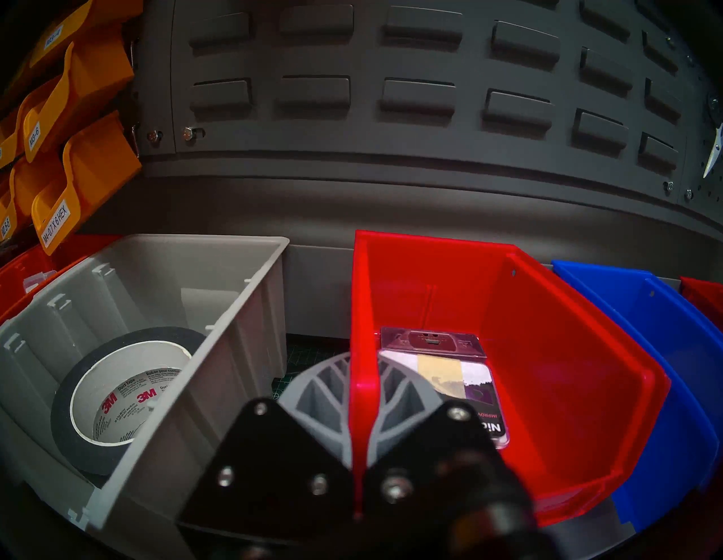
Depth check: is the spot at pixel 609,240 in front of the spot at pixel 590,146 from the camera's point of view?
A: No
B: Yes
A
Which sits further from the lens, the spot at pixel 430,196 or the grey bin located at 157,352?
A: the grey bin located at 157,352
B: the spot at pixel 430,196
B
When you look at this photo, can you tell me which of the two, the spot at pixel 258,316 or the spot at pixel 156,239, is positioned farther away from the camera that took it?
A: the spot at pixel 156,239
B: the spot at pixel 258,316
A
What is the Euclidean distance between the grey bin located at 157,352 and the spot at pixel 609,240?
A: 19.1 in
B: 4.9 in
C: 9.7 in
A
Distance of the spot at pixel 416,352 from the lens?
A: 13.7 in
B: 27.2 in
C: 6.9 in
C
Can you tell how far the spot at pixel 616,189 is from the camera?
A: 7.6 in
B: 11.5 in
A
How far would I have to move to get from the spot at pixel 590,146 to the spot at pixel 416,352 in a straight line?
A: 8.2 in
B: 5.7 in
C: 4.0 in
A
